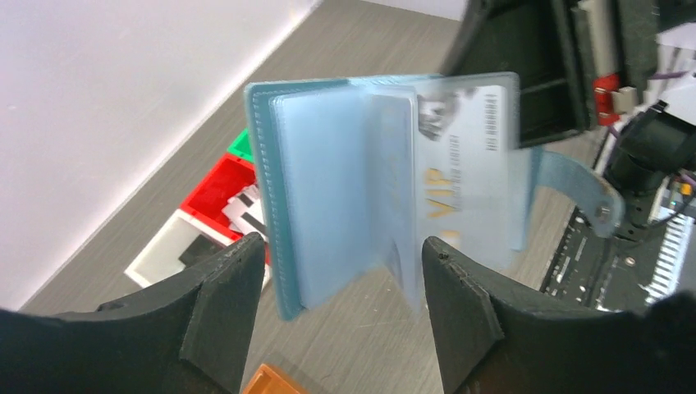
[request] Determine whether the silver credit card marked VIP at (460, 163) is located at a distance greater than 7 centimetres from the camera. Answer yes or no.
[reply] yes
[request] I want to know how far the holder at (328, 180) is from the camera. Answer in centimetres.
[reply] around 15.2 centimetres
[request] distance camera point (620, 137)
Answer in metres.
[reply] around 0.441 metres
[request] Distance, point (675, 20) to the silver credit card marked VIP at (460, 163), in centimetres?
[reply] around 9.1 centimetres
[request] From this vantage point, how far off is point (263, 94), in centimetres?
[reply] around 13.0 centimetres
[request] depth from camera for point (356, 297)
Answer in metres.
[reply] around 0.513 metres
